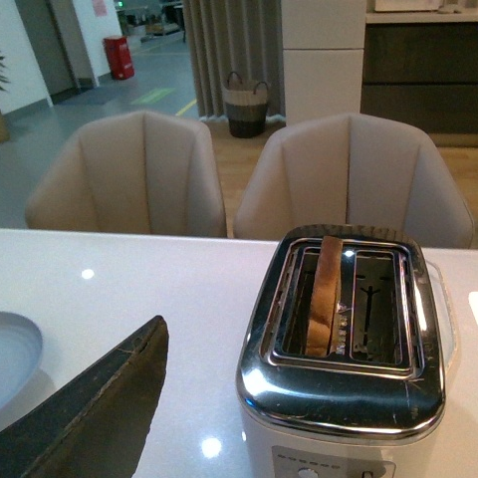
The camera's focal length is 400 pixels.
**Needed: the hand-frame displacement taking the fingertips to the toaster at (342, 393).
A: right by 2.2 centimeters; up by 15.0 centimeters; forward by 10.3 centimeters B: right by 2.2 centimeters; down by 15.0 centimeters; forward by 10.3 centimeters C: left by 2.2 centimeters; up by 15.0 centimeters; forward by 10.3 centimeters D: left by 2.2 centimeters; down by 15.0 centimeters; forward by 10.3 centimeters**
B: right by 2.2 centimeters; down by 15.0 centimeters; forward by 10.3 centimeters

